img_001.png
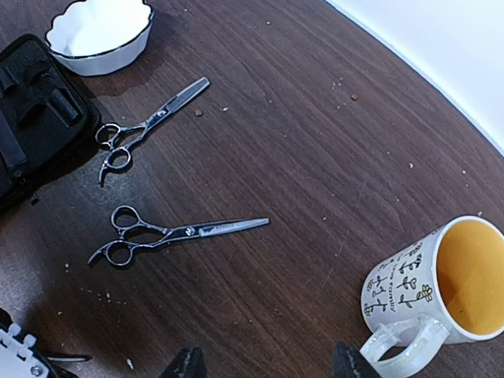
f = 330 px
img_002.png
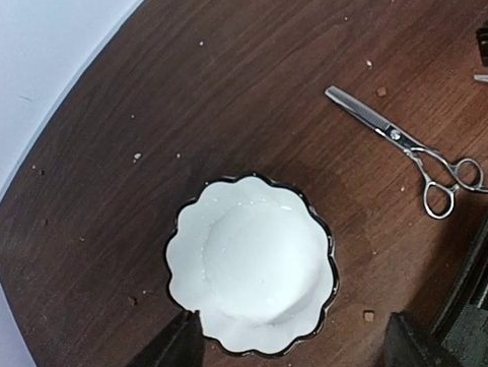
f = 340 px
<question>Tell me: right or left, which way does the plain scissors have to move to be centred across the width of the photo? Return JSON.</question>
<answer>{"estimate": "left"}</answer>
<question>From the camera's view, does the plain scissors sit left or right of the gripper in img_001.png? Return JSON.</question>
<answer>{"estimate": "left"}</answer>
